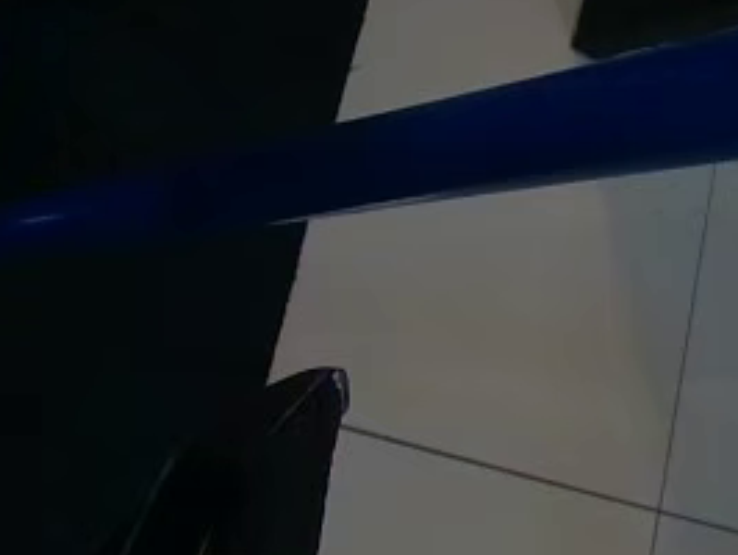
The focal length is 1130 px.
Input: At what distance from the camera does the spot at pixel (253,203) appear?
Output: roughly 23.0 cm
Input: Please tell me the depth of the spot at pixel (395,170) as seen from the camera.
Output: roughly 18.7 cm
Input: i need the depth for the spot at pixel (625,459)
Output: roughly 89.3 cm
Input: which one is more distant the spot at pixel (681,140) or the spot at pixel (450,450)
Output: the spot at pixel (450,450)
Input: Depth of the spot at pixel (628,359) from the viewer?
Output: roughly 89.5 cm
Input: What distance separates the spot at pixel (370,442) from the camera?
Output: roughly 78.2 cm
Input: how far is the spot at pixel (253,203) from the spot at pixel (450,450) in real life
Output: roughly 61.6 cm
